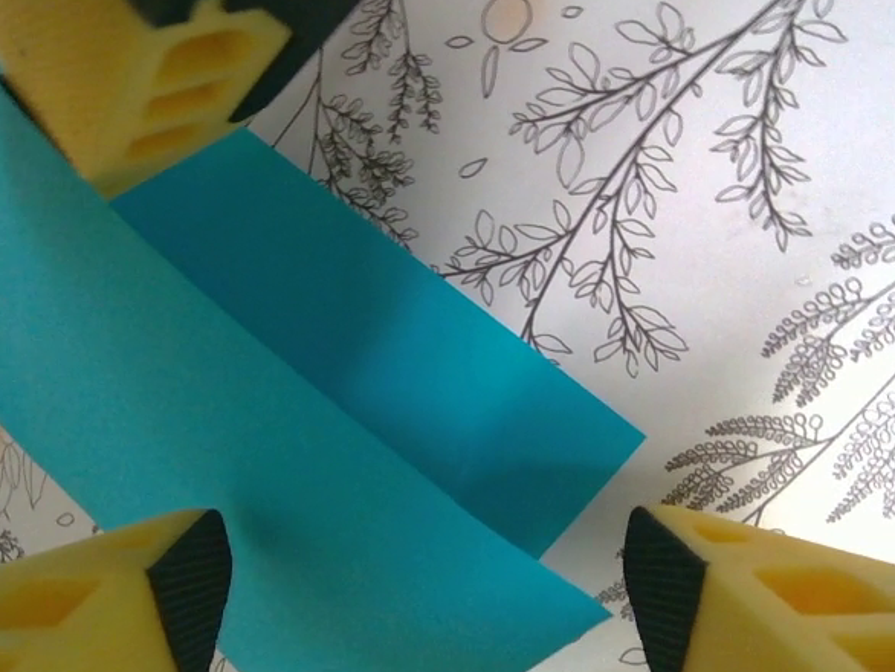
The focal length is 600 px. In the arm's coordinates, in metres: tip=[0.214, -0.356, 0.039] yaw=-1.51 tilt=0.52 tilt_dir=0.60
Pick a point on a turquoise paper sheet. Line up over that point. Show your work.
Turquoise paper sheet: at (509, 437)
Going straight down, the gripper lands at: (458, 491)
Offset right in the picture ~ 0.010 m
Offset up in the picture ~ 0.010 m
Picture right, in the arm's axes = (cos(yaw), sin(yaw)) = (cos(-1.51), sin(-1.51)) = (0.061, -0.998)
Picture up, in the arm's axes = (-sin(yaw), cos(yaw)) = (0.998, 0.061)
Move = offset right * picture right + offset up * picture up = 0.010 * (0.061, -0.998) + 0.010 * (0.998, 0.061) = (0.011, -0.009) m
Target = tip + move = (0.214, -0.356) + (0.011, -0.009) = (0.225, -0.365) m
Distance to move = sqrt(0.011**2 + (-0.009)**2) = 0.014 m
Lined up already (within 0.02 m)? 0.014 < 0.02, so yes
